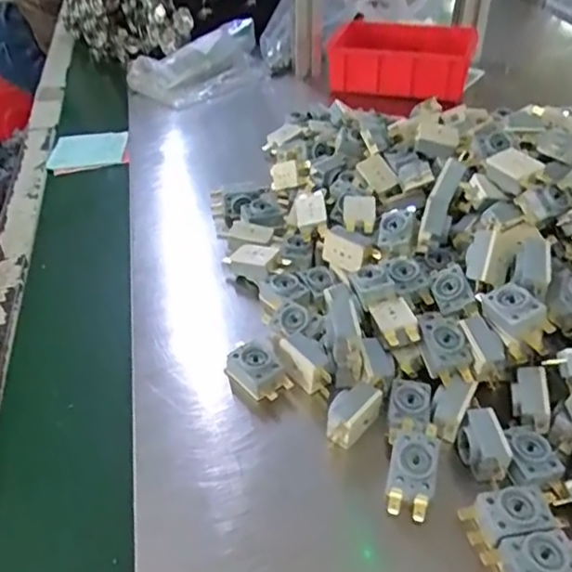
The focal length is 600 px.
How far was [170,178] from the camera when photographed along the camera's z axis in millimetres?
927

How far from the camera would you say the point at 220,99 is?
916 mm

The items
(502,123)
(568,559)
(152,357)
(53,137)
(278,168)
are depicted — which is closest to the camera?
(568,559)

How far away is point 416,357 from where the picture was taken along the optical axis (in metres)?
0.424

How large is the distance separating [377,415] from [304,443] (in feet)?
0.179

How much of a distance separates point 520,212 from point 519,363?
0.123 meters

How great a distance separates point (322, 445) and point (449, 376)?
0.325 feet

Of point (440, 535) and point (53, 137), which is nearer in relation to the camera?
point (440, 535)

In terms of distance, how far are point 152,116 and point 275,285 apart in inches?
17.85

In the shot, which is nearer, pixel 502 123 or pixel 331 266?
pixel 331 266

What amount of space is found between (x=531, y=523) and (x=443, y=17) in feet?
3.095

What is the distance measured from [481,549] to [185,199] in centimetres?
75.8

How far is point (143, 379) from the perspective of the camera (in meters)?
0.442

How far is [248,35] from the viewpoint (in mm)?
1088

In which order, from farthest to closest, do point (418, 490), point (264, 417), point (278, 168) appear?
1. point (278, 168)
2. point (264, 417)
3. point (418, 490)

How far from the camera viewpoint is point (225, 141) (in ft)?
3.056

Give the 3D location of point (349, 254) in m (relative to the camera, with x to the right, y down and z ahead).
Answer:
(0.052, -0.025, 0.489)

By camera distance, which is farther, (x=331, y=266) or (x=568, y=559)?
(x=331, y=266)

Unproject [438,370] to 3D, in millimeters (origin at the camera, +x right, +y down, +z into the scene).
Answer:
(102, 57, 401)

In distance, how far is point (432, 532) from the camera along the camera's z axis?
1.130 feet

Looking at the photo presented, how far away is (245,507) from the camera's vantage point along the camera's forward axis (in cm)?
35.4

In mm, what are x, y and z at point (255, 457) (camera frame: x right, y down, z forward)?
(-19, 108, 377)

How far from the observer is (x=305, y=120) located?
2.483 ft
